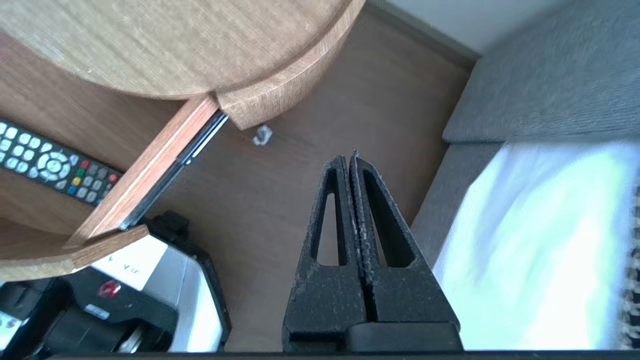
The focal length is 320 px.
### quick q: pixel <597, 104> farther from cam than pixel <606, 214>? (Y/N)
Y

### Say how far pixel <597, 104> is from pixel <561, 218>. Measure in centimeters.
16.6 cm

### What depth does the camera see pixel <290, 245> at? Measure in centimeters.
93.7 cm

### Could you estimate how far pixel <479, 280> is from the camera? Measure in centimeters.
48.5 cm

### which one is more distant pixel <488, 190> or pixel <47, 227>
Pixel <488, 190>

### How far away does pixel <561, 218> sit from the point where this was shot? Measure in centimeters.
40.7 cm

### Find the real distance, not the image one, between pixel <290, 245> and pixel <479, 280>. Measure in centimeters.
56.1 cm

